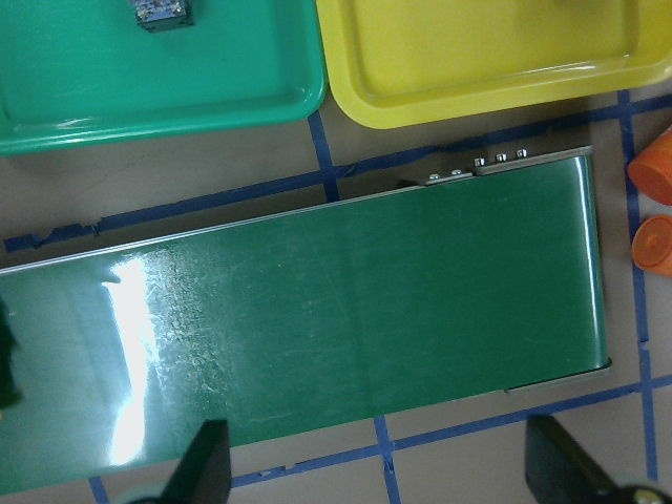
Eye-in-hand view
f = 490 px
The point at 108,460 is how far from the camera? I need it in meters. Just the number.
0.330
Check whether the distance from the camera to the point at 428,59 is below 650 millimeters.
yes
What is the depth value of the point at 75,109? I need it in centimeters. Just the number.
34.8
